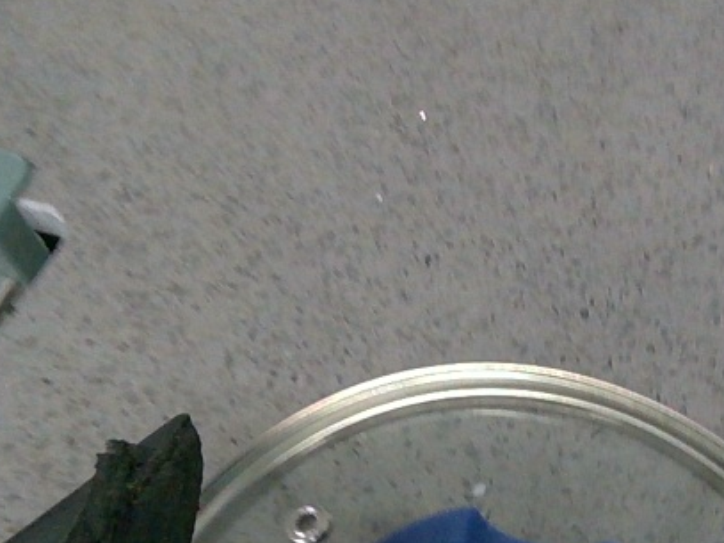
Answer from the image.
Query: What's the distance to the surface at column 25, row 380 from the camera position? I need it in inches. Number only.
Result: 8.2
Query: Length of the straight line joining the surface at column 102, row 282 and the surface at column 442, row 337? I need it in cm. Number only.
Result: 10.8
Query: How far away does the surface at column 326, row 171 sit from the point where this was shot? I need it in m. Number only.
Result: 0.253
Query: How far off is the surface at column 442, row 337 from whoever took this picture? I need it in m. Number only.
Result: 0.199
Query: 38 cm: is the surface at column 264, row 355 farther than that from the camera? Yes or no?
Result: No
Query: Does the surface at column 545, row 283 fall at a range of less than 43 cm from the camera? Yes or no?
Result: Yes
